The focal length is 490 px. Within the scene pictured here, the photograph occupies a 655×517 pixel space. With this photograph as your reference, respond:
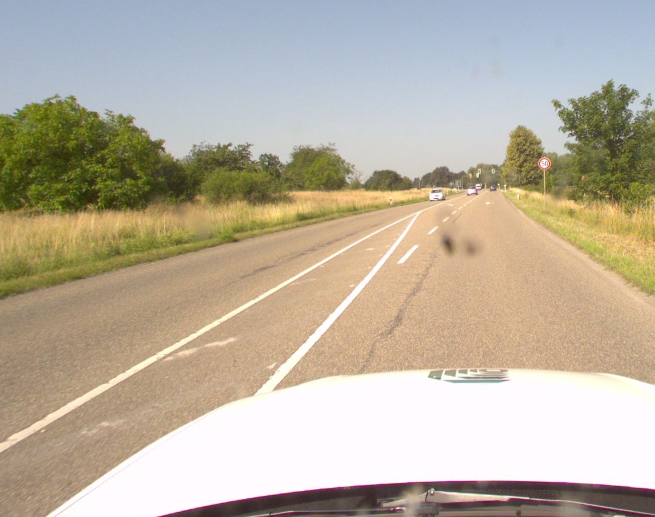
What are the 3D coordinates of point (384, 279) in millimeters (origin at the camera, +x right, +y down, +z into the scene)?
(1000, 350, 8408)

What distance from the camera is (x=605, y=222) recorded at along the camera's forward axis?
15.1 meters

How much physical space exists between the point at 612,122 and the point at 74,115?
29.6 metres

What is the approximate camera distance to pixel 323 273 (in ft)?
31.2

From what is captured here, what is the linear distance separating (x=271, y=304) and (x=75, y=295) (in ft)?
11.4

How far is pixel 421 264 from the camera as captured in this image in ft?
32.1

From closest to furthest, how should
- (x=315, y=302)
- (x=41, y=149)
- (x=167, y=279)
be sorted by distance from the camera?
(x=315, y=302)
(x=167, y=279)
(x=41, y=149)

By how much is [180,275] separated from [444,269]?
498 centimetres

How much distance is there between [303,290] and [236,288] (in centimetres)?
122

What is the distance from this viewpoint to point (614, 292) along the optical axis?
630 cm

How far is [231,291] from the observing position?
847 centimetres

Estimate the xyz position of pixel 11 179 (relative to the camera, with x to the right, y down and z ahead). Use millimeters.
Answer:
(-17054, -4724, 33239)

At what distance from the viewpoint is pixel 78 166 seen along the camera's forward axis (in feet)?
107

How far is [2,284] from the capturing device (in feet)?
32.8

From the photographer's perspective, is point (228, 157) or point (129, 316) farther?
point (228, 157)

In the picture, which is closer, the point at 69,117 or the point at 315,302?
the point at 315,302

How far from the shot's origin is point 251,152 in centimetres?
7834

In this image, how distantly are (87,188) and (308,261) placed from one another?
77.3ft

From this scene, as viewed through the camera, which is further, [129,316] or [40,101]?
[40,101]

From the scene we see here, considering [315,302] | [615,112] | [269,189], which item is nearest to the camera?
[315,302]

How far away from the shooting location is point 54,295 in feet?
29.9

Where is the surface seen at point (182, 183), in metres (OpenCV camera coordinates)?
(-13.70, -7.62, 54.17)

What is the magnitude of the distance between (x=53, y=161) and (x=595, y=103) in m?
29.2
